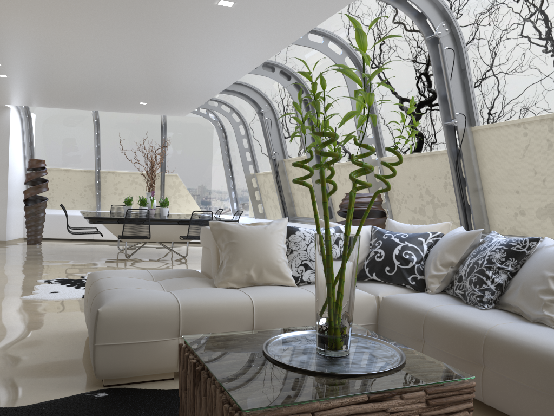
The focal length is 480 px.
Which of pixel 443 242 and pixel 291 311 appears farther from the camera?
pixel 443 242

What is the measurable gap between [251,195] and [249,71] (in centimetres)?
424

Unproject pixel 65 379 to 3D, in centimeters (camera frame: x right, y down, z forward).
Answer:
(-123, 99, 278)

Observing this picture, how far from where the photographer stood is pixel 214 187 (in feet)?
40.4

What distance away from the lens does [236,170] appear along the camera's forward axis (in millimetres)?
11899

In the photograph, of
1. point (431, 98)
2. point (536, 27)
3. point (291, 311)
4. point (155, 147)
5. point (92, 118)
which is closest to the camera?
point (291, 311)

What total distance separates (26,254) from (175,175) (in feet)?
14.0

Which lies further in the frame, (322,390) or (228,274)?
(228,274)

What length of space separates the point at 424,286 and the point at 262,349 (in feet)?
5.89

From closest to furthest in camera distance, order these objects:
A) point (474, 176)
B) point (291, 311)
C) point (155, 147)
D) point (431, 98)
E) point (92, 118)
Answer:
1. point (291, 311)
2. point (474, 176)
3. point (431, 98)
4. point (92, 118)
5. point (155, 147)

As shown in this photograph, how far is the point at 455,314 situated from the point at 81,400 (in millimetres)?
2096

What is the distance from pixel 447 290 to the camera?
331 centimetres

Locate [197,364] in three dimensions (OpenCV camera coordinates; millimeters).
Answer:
(-332, 650, 1998)

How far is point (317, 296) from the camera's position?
81.9 inches

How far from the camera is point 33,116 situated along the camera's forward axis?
11.1m

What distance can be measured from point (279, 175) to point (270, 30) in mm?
4229

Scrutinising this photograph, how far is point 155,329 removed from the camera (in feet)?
8.91

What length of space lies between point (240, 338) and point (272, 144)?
7016mm

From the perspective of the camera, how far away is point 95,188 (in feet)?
37.9

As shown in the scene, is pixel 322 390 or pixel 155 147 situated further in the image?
pixel 155 147

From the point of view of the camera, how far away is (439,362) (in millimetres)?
2026

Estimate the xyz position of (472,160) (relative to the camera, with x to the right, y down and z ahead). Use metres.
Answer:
(2.01, -0.49, 4.92)

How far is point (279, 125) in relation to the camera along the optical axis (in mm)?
9023
